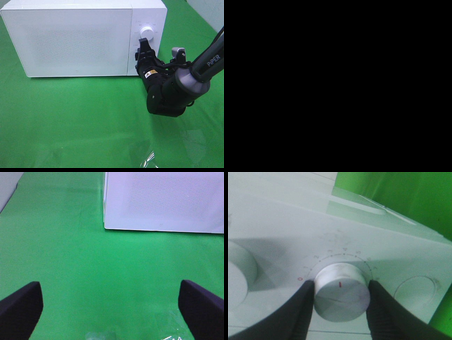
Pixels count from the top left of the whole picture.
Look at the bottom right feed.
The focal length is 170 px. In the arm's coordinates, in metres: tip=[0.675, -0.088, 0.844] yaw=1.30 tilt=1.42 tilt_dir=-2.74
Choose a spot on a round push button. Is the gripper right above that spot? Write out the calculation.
Round push button: at (417, 292)
Spot straight below the gripper: (411, 300)
Offset right in the image ≈ 0.002 m
Offset up in the image ≈ 0.006 m
Image right, in the arm's axes = (cos(yaw), sin(yaw)) = (cos(1.30), sin(1.30)) = (0.267, 0.964)
Image up, in the arm's axes = (-sin(yaw), cos(yaw)) = (-0.964, 0.267)
Move = offset right × image right + offset up × image up = 0.002 × (0.267, 0.964) + 0.006 × (-0.964, 0.267) = (-0.005, 0.004) m
New position = tip + move = (0.675, -0.088) + (-0.005, 0.004) = (0.670, -0.084) m
Length of the move = √((-0.005)² + 0.004²) = 0.006 m
Lined up (within 0.02 m)? 0.006 < 0.02, so yes
